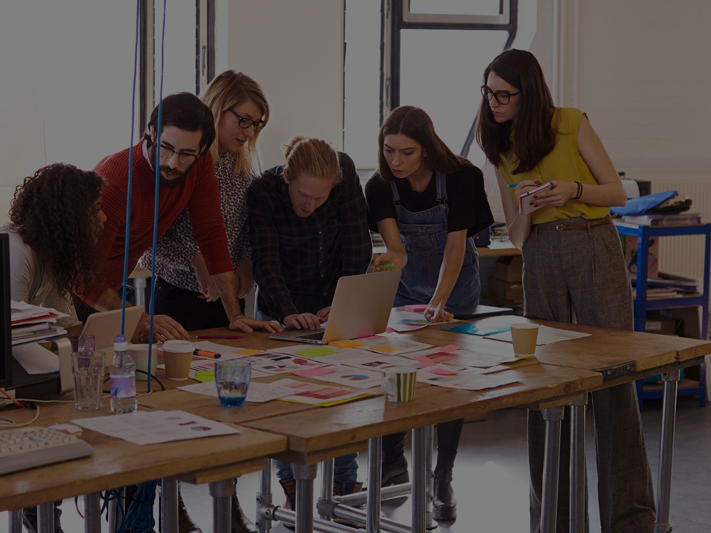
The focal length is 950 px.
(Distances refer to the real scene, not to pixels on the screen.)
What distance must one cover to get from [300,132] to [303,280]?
229cm

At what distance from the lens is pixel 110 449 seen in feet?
5.12

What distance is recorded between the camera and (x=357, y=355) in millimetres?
2393

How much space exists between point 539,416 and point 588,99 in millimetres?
3163

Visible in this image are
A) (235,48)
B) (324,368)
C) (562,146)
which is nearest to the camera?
(324,368)

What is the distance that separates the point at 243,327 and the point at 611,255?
1103mm

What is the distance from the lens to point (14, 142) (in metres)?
4.65

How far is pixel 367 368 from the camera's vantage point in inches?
88.2

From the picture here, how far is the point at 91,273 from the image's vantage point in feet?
7.67

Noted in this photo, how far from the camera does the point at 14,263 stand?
2.23 metres

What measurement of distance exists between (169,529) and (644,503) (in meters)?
1.46

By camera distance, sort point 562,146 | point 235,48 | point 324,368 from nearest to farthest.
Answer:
point 324,368, point 562,146, point 235,48

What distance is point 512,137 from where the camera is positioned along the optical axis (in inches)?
112

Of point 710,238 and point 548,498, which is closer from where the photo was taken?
point 548,498

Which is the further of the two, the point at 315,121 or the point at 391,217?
the point at 315,121

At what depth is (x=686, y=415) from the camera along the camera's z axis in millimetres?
4731

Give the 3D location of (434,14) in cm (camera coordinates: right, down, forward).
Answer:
(46, -147, 557)

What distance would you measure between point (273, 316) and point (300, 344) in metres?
0.42

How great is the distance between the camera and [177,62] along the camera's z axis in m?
5.23

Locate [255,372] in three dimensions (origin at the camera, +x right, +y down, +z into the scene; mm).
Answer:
(-232, 245, 2195)

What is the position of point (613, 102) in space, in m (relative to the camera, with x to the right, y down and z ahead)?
(1.48, -0.95, 5.56)

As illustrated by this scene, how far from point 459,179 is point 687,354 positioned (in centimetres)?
92

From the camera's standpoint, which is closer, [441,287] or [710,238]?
[441,287]
